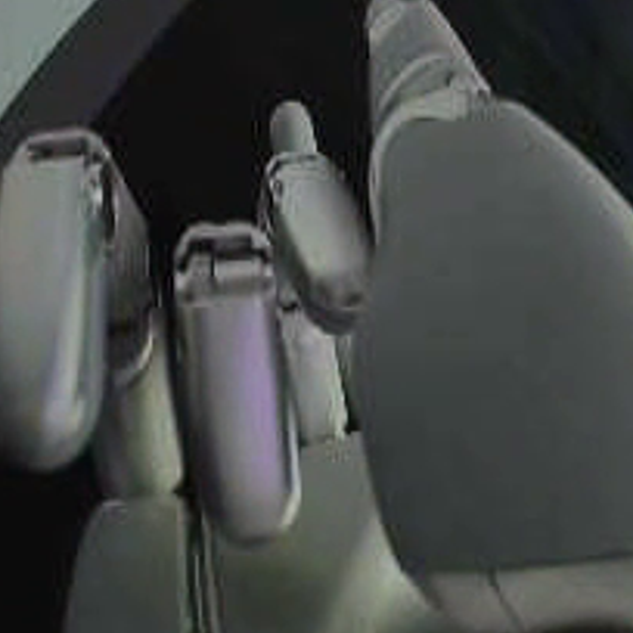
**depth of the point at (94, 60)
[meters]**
0.251 m

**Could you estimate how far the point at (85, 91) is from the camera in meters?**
0.264 m

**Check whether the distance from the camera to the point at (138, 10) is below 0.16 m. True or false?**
false

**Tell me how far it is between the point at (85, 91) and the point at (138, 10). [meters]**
0.060 m

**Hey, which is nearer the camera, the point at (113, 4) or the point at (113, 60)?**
the point at (113, 4)

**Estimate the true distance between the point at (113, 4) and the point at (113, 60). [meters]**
0.050 m

